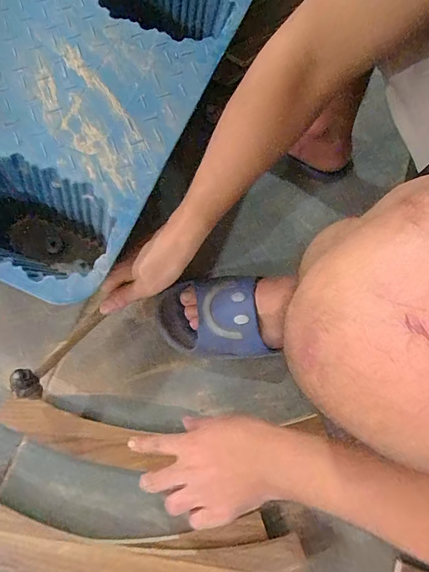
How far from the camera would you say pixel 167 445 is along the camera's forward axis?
51.2cm

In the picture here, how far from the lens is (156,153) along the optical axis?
1.768 ft

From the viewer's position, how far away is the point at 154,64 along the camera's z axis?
22.61 inches

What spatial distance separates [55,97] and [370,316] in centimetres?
56.1

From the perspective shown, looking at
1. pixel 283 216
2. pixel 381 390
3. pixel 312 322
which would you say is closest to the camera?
pixel 381 390

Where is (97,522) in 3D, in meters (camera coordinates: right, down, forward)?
(-0.150, 0.295, 0.560)

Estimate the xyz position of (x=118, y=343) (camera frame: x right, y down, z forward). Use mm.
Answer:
(-145, 81, 621)

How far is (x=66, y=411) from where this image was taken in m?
0.588

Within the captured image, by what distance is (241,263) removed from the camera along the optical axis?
0.668 metres

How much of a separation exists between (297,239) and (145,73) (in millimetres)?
356

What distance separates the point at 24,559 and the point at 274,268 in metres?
0.505

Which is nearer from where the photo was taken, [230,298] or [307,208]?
[230,298]

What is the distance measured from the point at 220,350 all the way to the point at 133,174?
272 mm

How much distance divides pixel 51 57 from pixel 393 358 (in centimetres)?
63.7

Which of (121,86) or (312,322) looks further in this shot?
(121,86)

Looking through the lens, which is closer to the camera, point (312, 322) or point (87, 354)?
point (312, 322)

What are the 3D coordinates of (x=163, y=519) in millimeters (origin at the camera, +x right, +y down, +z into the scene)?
(-67, 295, 572)

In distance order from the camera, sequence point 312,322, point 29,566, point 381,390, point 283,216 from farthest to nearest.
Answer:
point 283,216 > point 29,566 > point 312,322 > point 381,390

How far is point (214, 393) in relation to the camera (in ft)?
2.011

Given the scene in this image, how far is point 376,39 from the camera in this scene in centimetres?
34.7

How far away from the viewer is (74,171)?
1.726 feet

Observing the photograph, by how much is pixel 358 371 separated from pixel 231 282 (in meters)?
0.434

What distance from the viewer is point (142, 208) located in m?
0.522
